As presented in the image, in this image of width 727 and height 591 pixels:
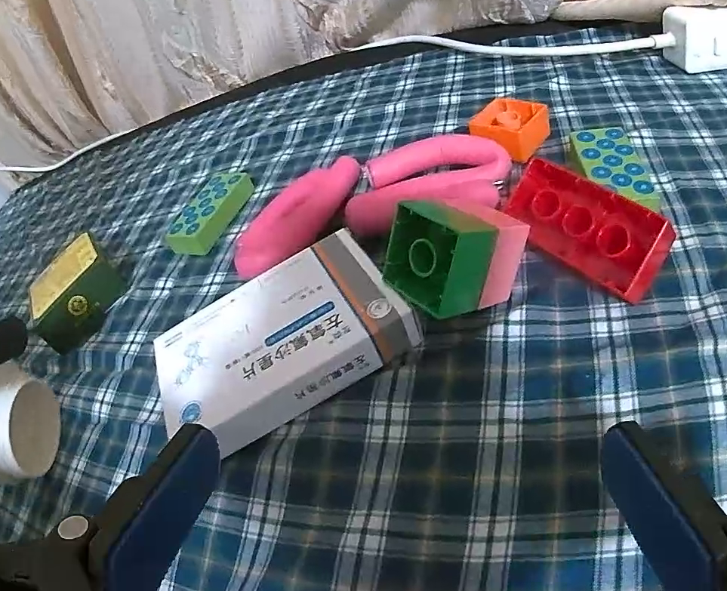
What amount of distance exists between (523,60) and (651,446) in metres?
0.316

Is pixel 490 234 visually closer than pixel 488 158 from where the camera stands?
Yes

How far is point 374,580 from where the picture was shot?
4.76 inches

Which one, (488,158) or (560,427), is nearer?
(560,427)

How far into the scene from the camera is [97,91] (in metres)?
0.490

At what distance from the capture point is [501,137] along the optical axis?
0.216 meters

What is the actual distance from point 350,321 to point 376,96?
0.235 metres

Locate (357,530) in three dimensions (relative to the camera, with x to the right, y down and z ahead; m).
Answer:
(-0.003, 0.074, 0.134)

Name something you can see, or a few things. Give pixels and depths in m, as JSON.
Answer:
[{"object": "white medicine box", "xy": [290, 358], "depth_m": 0.162}, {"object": "orange brick", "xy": [510, 127], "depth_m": 0.219}, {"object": "green-and-pink brick", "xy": [452, 260], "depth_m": 0.147}, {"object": "red brick", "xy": [592, 237], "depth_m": 0.150}]

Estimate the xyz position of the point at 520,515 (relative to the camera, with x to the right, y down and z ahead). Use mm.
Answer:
(44, 65, 120)

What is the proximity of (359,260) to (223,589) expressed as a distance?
0.135 meters

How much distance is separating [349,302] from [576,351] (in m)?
0.083

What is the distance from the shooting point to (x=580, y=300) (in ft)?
0.528

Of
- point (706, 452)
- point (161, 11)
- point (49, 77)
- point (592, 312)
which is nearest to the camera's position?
point (706, 452)

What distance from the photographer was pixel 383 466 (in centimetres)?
14.6

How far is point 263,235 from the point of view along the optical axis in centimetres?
22.8

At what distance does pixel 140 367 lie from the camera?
0.711 feet

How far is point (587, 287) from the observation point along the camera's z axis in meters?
0.163
